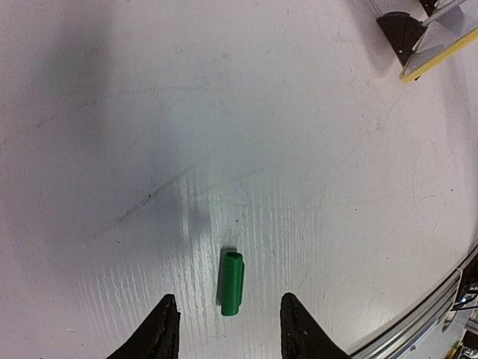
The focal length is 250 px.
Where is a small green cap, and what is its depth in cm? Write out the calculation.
Location: (232, 283)
Endpoints: (222, 283), (243, 284)
Apparent span = √((243 - 222)² + (284 - 283)²) = 21 px
Physical span ≈ 1.3 cm
Depth = focal length · physical span / apparent span = 250 · 1.3 / 21 = 15.5 cm
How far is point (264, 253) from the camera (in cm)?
16.3
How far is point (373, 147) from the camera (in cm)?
19.6
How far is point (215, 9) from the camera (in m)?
0.14
